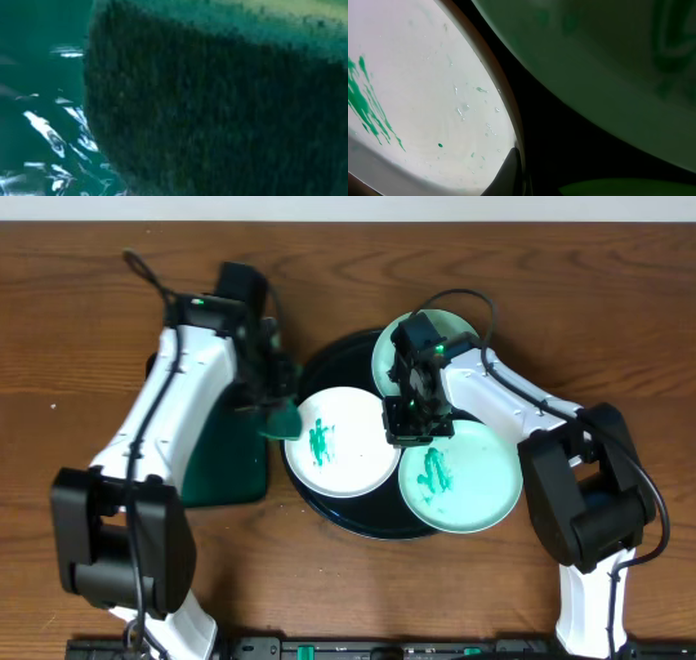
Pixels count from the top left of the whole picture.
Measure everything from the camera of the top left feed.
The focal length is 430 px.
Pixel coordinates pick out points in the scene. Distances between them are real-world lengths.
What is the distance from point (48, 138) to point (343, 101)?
156mm

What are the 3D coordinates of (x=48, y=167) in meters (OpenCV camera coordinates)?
(-0.054, 0.031, 0.199)

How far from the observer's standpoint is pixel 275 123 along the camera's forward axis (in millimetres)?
64

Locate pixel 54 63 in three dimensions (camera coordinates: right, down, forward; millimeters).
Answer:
(-46, -13, 184)

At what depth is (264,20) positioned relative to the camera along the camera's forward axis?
0.06 metres

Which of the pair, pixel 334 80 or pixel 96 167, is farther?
pixel 96 167

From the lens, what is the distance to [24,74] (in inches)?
7.28

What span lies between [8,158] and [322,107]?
165 millimetres

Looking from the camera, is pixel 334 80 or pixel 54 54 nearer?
pixel 334 80

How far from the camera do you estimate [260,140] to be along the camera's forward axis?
65 millimetres

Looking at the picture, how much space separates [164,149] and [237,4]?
0.03 metres

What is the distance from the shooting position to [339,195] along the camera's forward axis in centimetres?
6.6

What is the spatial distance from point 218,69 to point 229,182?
19 millimetres

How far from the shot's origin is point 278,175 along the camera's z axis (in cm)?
6.6

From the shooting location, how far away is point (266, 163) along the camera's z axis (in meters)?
0.07

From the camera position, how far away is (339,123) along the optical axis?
0.06m

